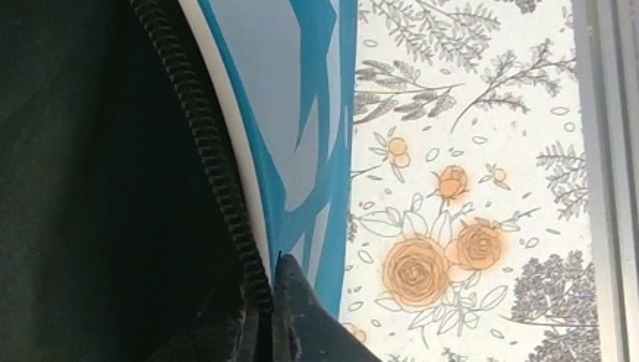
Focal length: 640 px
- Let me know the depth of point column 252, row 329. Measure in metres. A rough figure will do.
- 0.10 metres
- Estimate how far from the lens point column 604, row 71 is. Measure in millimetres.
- 409 millimetres
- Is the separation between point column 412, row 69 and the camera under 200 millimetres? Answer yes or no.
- no
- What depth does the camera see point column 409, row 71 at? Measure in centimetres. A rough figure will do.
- 37 centimetres
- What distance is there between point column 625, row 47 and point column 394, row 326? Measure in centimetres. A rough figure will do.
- 23 centimetres
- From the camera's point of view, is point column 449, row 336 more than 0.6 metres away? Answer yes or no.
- no
